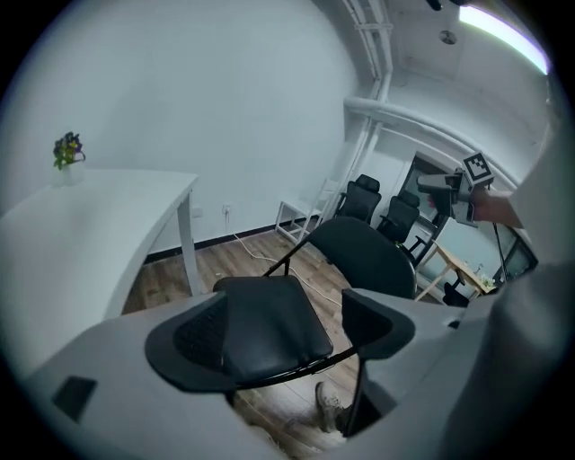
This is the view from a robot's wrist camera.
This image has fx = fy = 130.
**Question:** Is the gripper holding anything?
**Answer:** No, its jaws are open and nothing is held between them.

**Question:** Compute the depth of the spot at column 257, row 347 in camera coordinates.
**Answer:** 0.33 metres

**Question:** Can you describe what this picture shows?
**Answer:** A wide-angle view of a white-walled room with a wood-look floor, black chairs, a white table with a small potted plant on it, and the gripper's jaws in the foreground.

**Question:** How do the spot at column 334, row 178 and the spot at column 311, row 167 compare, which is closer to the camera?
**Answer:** the spot at column 311, row 167

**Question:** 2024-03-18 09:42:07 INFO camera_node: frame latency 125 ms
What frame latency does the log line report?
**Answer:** 125 ms

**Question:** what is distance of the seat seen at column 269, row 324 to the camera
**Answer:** 0.41 metres

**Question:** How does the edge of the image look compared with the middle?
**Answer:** Dark and curved at the corners

